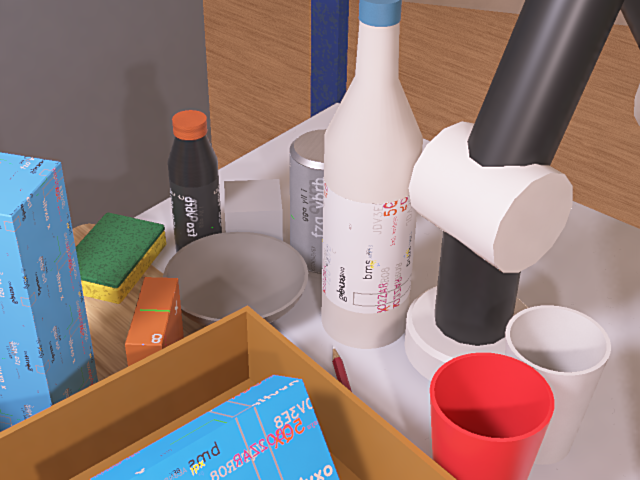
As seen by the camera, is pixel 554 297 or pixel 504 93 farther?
pixel 554 297

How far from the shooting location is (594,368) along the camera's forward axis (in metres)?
0.676

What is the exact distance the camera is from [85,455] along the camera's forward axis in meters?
0.718

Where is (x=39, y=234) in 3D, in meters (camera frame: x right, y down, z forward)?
(-0.188, -0.004, 0.659)

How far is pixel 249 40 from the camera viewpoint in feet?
10.712

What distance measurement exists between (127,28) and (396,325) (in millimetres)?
579

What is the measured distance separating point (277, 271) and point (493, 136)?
0.909ft

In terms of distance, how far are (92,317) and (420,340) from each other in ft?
0.951

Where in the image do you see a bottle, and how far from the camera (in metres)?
[193,180], 0.879 metres

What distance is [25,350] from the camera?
69.1 centimetres

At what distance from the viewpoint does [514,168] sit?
0.702 meters

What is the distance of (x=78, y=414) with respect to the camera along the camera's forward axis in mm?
693

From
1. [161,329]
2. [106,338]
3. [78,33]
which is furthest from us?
[78,33]

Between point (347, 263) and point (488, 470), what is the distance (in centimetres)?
22.2

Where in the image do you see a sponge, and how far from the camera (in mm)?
(117, 255), 899 mm

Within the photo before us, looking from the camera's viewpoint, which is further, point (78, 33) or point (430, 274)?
point (78, 33)

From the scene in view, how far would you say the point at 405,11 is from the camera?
3.469 metres

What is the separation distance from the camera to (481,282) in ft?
2.479

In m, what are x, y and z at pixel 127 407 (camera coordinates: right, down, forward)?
(-0.141, 0.123, 0.724)
